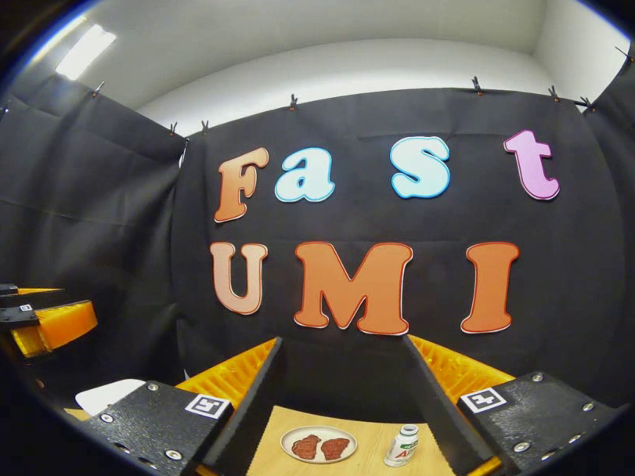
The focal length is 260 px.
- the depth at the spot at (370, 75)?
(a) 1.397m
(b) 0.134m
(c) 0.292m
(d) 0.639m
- (a) 1.397m
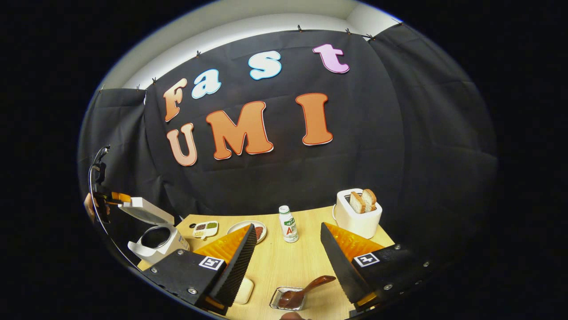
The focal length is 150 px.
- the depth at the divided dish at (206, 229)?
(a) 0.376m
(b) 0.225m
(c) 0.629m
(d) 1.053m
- (c) 0.629m
